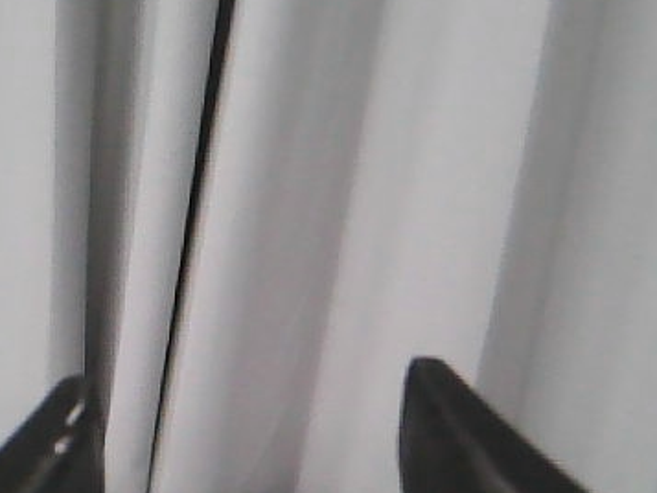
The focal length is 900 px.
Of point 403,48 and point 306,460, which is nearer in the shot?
point 403,48

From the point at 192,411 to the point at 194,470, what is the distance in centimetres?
5.5

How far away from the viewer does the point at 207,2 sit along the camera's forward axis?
58.4 cm

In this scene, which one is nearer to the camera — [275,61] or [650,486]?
[275,61]

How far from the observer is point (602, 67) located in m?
0.663

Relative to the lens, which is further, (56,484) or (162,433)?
(162,433)

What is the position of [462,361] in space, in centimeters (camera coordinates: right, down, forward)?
(9.9, 8.5, 69.4)

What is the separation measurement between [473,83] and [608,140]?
0.119 meters

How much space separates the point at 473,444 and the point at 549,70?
566 millimetres

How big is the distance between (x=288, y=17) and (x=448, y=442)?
1.735 feet

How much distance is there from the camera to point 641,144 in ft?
2.211

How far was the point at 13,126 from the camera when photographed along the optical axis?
604 mm

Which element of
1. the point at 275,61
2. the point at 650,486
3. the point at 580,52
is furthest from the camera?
the point at 650,486

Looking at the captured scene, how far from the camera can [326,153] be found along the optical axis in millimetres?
660

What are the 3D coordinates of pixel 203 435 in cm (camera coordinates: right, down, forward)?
(-9.6, 14.4, 69.9)

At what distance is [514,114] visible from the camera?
62.8 cm

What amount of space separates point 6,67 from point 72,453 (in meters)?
0.555

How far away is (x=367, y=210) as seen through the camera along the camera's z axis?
683 millimetres

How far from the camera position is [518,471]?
0.288ft

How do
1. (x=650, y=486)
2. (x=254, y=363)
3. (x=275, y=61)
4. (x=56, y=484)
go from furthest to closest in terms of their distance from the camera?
(x=650, y=486), (x=254, y=363), (x=275, y=61), (x=56, y=484)

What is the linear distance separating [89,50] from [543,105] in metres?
0.312

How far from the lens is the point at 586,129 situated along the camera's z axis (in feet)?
2.220

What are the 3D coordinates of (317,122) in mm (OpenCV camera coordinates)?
(-8, -89, 645)
